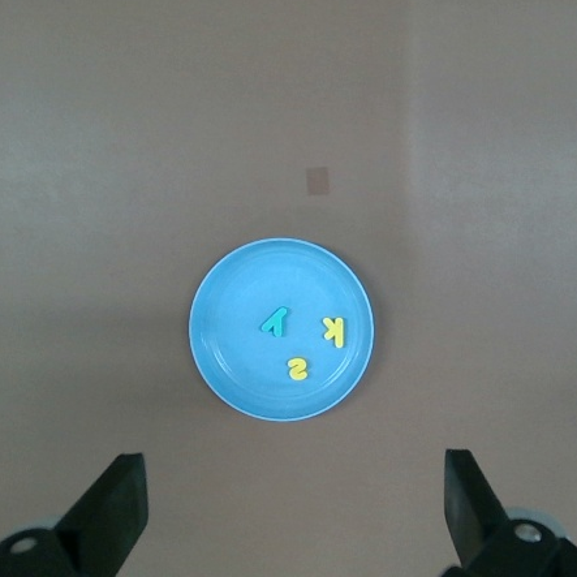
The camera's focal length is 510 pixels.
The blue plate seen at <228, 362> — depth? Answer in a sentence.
Seen from the camera, the blue plate seen at <228, 362> lies at a depth of 0.561 m.

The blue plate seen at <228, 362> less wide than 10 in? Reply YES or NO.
YES

